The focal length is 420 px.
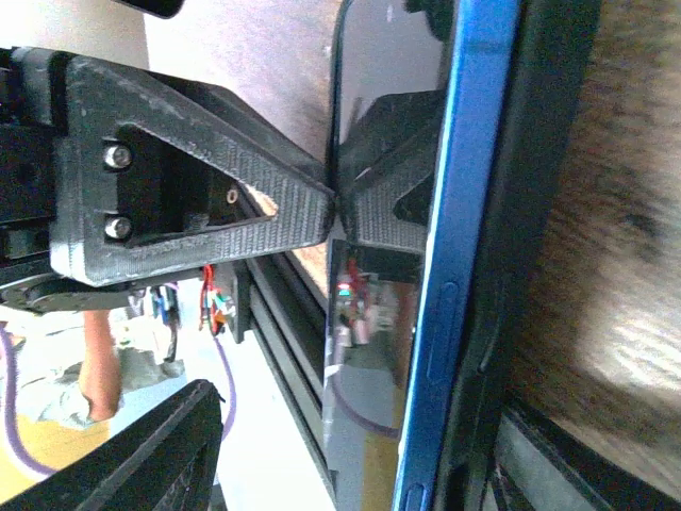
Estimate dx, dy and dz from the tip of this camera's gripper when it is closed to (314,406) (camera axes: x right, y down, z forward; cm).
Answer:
(-1.3, 3.9, 10.8)

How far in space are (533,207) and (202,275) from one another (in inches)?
12.68

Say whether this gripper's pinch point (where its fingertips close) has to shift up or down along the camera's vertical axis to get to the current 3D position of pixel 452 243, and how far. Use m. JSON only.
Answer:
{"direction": "up", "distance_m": 0.036}

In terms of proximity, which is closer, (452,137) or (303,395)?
(452,137)

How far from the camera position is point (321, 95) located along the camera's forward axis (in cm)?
14.7

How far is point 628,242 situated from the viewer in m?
0.065

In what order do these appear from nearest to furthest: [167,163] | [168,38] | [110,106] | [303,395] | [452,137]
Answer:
[452,137] → [110,106] → [167,163] → [303,395] → [168,38]

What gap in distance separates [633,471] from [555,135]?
5.9 cm

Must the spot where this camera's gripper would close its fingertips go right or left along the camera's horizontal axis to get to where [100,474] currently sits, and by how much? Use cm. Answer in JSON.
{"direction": "left", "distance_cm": 3.3}

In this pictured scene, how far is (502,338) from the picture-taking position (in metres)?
0.072

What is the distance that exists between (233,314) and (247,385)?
8.1 cm

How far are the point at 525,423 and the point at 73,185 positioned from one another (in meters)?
0.126

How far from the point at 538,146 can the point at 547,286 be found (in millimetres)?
30

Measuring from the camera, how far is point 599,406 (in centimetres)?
7.4

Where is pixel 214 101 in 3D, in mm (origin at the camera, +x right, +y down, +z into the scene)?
(-44, -55, 147)

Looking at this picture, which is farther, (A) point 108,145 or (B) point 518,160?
(A) point 108,145

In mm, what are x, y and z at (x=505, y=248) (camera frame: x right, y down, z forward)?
(27, -1, 67)

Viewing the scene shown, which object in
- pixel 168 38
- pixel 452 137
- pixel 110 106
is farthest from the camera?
pixel 168 38

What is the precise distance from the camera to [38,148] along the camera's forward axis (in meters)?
0.114

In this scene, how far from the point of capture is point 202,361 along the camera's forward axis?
0.600 m

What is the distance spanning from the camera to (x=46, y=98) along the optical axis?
0.109m

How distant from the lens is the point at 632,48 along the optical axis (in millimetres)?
60

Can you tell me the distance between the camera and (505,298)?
0.070 meters

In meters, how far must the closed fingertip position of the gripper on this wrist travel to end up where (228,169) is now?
0.067

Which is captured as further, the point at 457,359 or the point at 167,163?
the point at 167,163

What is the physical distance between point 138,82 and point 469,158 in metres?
0.091

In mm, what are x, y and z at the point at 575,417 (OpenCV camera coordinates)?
(45, 31, 79)
